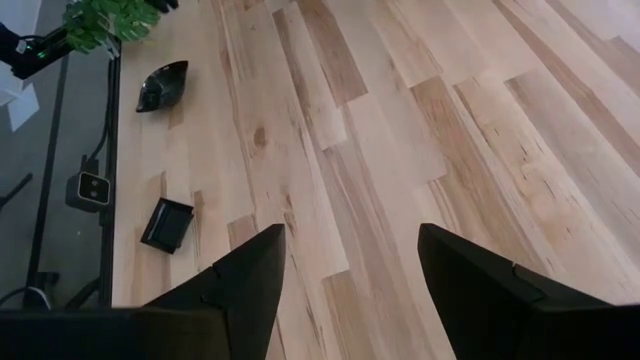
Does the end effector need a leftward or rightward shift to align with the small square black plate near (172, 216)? left
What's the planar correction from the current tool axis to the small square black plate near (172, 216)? left by 20.9 centimetres and down by 13.5 centimetres
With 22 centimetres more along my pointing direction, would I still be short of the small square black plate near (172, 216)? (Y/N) Y
